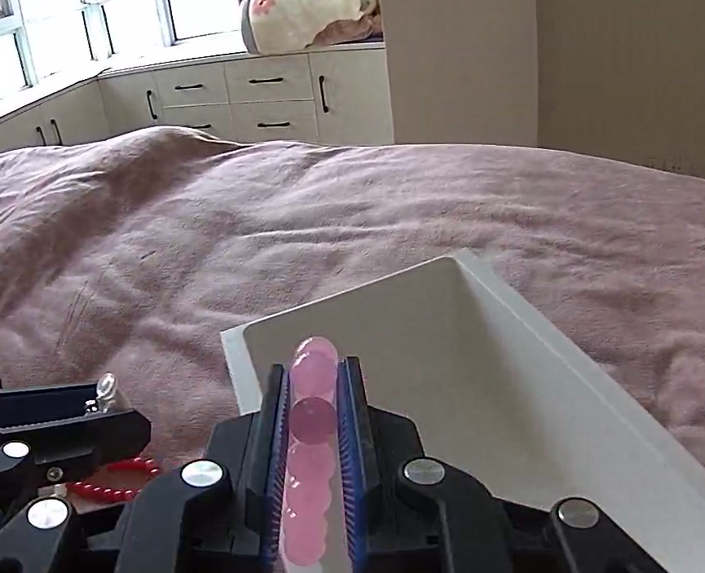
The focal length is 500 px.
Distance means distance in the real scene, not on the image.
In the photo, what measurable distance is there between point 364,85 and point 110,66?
1.316 meters

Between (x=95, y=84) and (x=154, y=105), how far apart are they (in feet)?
1.162

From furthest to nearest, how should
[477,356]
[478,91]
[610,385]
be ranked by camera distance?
1. [478,91]
2. [477,356]
3. [610,385]

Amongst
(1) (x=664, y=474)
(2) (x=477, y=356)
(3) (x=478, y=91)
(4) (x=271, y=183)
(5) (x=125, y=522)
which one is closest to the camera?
(5) (x=125, y=522)

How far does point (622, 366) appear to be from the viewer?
0.353 metres

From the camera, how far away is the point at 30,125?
1.600m

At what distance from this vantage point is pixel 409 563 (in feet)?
0.230

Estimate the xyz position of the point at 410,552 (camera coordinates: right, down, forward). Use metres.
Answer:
(0.010, 0.041, 0.070)

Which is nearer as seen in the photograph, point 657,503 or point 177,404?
point 657,503

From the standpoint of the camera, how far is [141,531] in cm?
6.4

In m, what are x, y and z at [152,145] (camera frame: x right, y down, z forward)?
(-0.329, -0.230, 0.754)

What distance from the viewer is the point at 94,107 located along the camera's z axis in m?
1.894

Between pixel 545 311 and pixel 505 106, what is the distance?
85.7 centimetres

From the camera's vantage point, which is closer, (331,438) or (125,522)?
(125,522)

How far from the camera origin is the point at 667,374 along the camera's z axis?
0.335 m

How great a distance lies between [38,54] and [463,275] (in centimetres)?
278.8

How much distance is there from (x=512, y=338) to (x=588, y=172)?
1.410 ft

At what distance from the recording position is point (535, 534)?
7.2cm

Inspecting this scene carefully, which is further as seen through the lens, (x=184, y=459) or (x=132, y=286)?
(x=132, y=286)

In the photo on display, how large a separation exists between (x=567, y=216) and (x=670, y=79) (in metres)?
0.816

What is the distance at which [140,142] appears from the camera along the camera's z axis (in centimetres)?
75.3

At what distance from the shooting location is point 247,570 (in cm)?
6.8

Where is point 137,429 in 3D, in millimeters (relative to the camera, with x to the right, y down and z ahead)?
(-68, 47, 145)
